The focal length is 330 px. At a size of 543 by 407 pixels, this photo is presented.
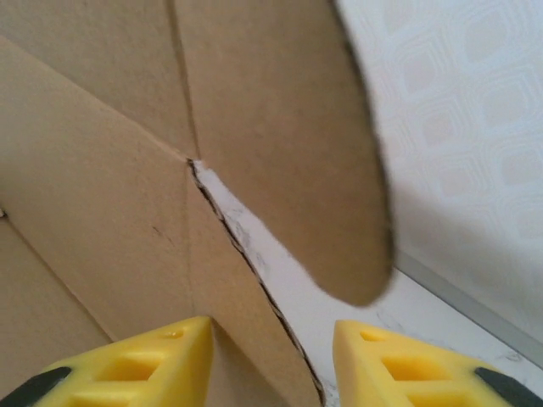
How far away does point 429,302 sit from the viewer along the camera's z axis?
29.3 centimetres

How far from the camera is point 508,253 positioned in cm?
27.6

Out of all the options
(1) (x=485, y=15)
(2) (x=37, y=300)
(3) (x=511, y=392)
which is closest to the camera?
(3) (x=511, y=392)

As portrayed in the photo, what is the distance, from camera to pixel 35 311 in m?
0.248

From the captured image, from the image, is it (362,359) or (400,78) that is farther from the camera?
(400,78)

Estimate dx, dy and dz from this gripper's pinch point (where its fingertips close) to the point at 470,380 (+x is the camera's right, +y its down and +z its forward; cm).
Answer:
(3.5, -0.5, -3.4)

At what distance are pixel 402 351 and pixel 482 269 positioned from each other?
282mm

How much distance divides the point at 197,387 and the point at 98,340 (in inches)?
7.90

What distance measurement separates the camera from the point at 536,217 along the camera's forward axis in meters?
0.248

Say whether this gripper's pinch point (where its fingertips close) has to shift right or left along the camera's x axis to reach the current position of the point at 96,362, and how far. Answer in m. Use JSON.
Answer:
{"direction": "left", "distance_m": 0.035}

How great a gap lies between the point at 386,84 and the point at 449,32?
59 mm

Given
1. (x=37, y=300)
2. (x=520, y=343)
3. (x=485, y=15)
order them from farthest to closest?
1. (x=520, y=343)
2. (x=37, y=300)
3. (x=485, y=15)

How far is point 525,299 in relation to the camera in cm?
28.5

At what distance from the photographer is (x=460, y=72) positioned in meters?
0.235

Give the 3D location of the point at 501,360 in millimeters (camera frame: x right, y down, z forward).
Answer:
(181, 122, 261)

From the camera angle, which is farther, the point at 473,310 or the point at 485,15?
the point at 473,310

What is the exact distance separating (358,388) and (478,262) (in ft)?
0.934

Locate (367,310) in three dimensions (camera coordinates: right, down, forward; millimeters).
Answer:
(81, 88, 280)

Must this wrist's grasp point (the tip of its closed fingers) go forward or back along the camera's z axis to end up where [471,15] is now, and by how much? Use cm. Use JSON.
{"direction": "forward", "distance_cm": 12.1}

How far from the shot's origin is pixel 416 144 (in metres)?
0.285

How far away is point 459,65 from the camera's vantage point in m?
0.233

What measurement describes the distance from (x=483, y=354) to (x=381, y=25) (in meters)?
0.272

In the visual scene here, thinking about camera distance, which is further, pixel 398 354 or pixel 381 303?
pixel 381 303

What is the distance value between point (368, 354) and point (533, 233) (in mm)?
260

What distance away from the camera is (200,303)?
0.100 m

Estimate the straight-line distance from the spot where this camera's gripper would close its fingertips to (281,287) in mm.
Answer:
198

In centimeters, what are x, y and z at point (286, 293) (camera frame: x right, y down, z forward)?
(1.3, 7.5, 28.5)
